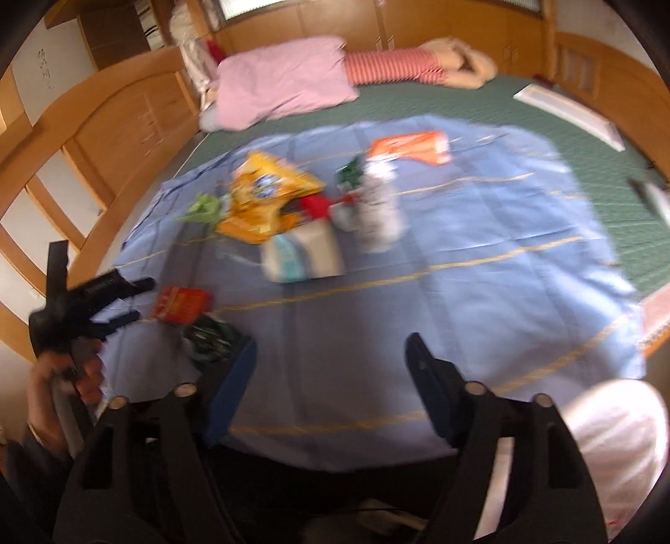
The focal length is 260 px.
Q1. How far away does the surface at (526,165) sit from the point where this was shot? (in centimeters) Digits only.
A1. 36.6

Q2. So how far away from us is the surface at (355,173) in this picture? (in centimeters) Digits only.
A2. 37.7

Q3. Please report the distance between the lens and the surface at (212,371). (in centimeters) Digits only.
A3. 8.1

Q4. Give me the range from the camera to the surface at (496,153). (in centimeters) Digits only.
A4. 39.2

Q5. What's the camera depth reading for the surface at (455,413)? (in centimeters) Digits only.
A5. 6.5

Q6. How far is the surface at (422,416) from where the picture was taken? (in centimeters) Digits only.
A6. 20.5

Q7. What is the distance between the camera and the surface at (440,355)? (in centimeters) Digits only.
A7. 23.2

